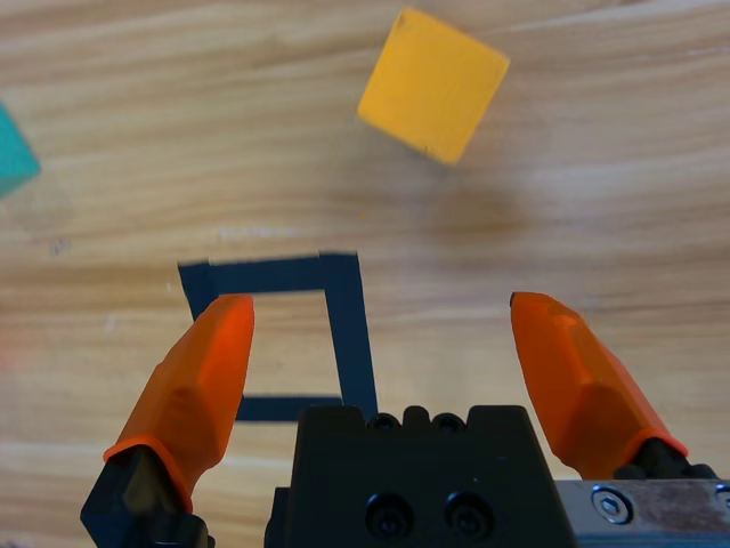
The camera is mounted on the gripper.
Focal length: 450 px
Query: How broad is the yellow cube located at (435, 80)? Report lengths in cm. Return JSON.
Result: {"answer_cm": 4.0}
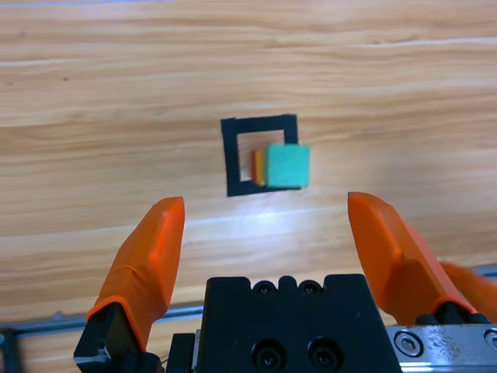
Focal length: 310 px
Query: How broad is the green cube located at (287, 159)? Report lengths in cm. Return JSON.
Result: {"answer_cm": 4.3}
